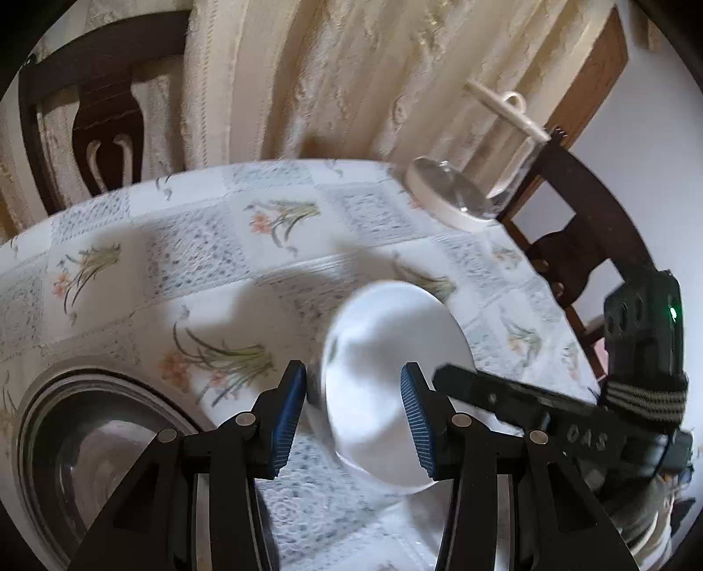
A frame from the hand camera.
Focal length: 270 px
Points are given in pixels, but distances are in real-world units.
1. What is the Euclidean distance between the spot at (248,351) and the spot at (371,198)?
About 0.229 metres
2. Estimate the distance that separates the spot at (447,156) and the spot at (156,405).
About 0.458 metres
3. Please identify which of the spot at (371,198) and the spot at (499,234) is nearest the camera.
The spot at (371,198)
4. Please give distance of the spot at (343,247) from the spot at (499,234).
About 0.295 metres
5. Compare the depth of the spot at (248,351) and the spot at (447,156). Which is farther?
The spot at (447,156)
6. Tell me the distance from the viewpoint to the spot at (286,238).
About 0.233 metres
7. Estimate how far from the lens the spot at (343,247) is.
About 0.251 metres
